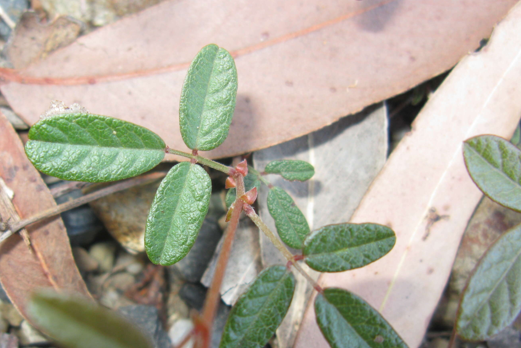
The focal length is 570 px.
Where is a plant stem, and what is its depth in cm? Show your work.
Location: (202, 160)
Edge pixels: (166, 148), (233, 170)
Span in pixels = √((233 - 166)² + (170 - 148)²) = 71 px
True span ≈ 1.1 cm
Distance = focal length × true span / span in pixels = 570 × 1.1 / 71 = 8.8 cm
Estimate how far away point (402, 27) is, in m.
0.110
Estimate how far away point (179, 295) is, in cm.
12.7
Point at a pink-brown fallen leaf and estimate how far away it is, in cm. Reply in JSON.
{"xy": [14, 178], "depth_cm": 10.5}
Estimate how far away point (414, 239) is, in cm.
10.5
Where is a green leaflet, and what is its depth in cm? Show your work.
Location: (92, 147)
Edge pixels: (26, 144), (164, 152)
Span in pixels = √((164 - 26)² + (152 - 144)²) = 138 px
True span ≈ 2.0 cm
Distance = focal length × true span / span in pixels = 570 × 2.0 / 138 = 8.3 cm
